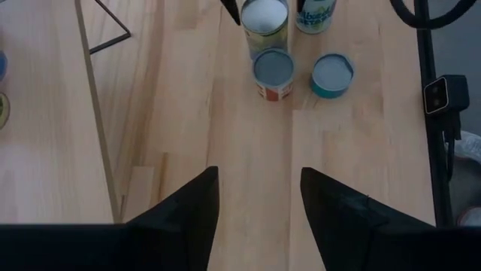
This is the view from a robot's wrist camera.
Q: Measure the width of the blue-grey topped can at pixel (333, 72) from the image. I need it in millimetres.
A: 59 millimetres.
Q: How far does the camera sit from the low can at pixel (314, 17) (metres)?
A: 0.389 metres.
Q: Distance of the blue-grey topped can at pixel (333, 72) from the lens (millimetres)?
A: 377 millimetres.
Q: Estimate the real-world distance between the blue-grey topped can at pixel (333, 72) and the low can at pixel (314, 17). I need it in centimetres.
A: 9.6 centimetres.
